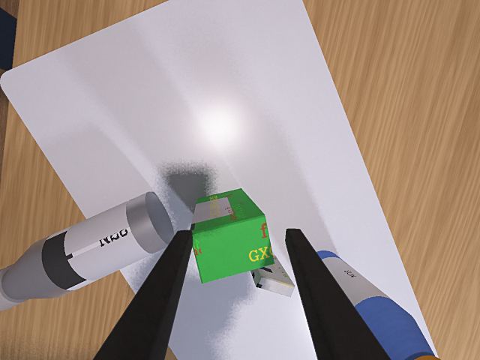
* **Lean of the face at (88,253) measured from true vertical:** 85 deg
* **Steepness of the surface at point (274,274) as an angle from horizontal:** 90 deg
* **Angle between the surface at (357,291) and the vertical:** 0 deg
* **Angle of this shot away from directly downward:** 11 deg
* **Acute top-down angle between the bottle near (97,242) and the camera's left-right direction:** 24 deg
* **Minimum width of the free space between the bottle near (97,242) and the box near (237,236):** 1.0 in
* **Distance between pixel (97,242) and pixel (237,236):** 4.1 in
